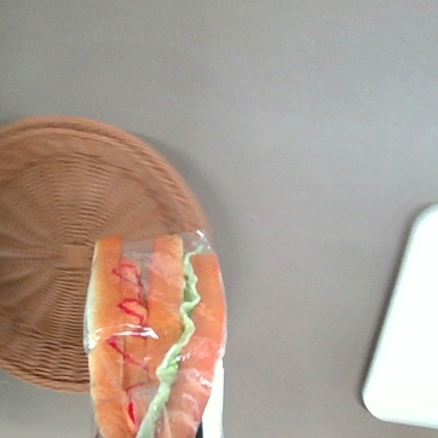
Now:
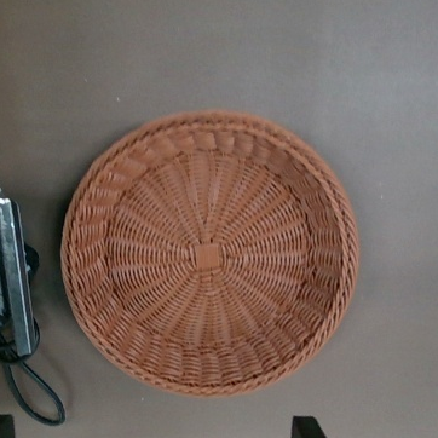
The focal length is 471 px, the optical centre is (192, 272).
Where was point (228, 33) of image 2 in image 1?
[123, 46]
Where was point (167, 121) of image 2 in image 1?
[45, 121]
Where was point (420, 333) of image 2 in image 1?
[277, 365]
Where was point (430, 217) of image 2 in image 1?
[298, 257]
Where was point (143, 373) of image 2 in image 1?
out of view
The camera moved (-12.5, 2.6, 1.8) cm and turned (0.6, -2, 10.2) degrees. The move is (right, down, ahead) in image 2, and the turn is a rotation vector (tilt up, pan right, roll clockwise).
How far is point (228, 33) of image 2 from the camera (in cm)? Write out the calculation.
Match in image 1: (123, 46)
Lens distortion: small
Corrected for the turn = (123, 46) rotated by (-0.6, 2, -10.2) degrees = (102, 67)
Parallax in x = 102 - 228 = -126 px
Pixels from centre = 102 - 192 = -90 px
Depth = (focal length · move right - pixels from centre · move ahead) / parallax = (471 · (-12.5) - (-90) · 1.8) / (-126) = (-5887.5 - (-162)) / (-126) = -5725.5 / (-126) = 45.4 cm
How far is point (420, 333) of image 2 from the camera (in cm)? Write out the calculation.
Match in image 1: (277, 365)
Lens distortion: small
Corrected for the turn = (277, 365) rotated by (-0.6, 2, -10.2) degrees = (310, 353)
Parallax in x = 310 - 420 = -110 px
Pixels from centre = 310 - 192 = 118 px
Depth = (focal length · move right - pixels from centre · move ahead) / parallax = (471 · (-12.5) - 118 · 1.8) / (-110) = (-5887.5 - 212.4) / (-110) = -6099.9 / (-110) = 55.5 cm
